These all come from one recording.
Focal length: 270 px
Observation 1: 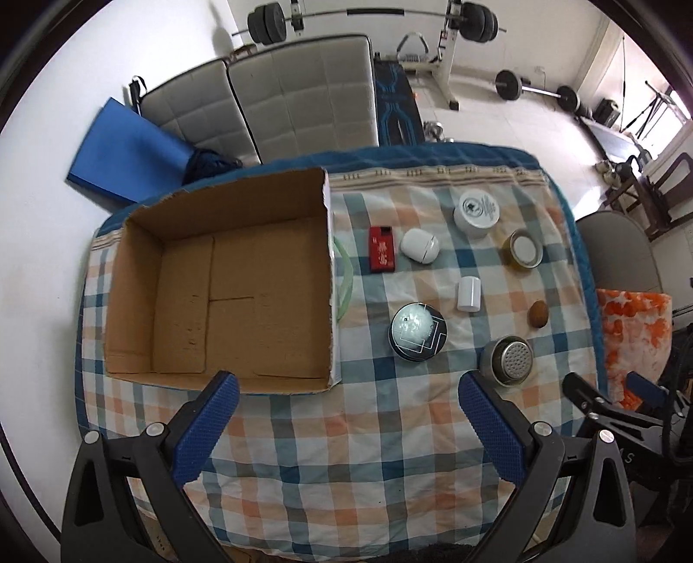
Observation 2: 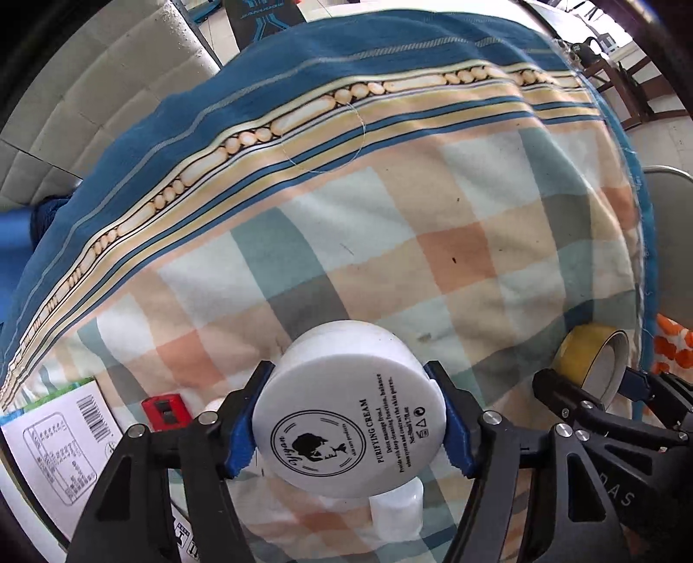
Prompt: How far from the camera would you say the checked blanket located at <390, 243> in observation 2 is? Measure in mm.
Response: 112

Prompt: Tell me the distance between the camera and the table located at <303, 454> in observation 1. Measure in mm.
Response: 313

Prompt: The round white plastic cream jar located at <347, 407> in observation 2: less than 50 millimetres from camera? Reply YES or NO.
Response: NO

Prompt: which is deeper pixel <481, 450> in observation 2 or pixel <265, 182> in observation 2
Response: pixel <265, 182> in observation 2

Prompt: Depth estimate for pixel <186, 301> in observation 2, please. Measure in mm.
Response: 118

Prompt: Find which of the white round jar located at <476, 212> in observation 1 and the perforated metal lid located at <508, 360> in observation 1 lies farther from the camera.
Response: white round jar

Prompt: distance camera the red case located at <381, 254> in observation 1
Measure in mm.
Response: 376

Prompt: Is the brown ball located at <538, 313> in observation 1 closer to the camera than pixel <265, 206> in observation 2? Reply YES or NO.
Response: NO

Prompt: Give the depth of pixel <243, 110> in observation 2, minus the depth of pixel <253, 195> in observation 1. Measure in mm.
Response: -238

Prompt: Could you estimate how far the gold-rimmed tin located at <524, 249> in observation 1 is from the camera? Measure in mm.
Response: 354

